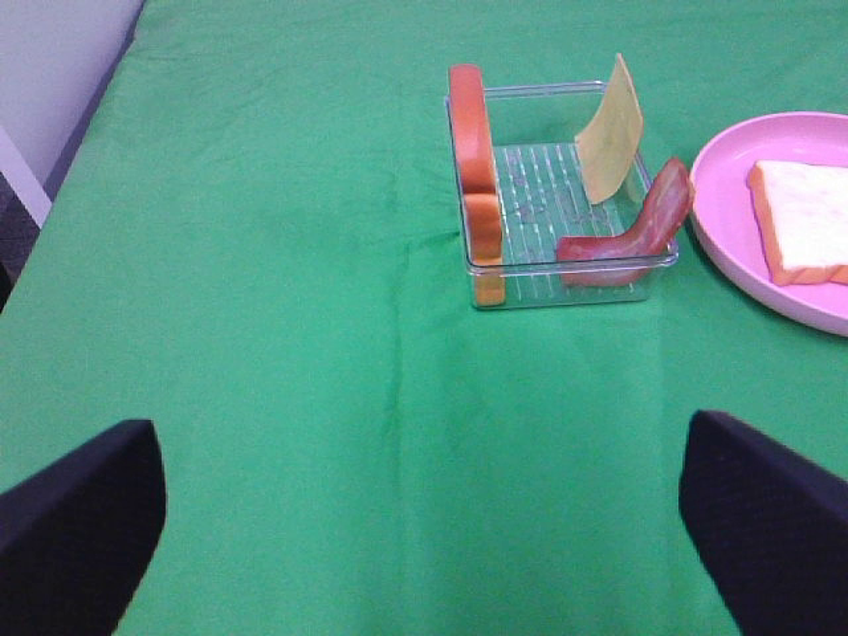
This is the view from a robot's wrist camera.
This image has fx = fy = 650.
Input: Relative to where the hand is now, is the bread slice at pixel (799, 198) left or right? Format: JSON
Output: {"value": "right"}
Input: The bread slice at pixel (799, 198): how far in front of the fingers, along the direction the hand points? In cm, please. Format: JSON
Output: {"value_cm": 34.7}
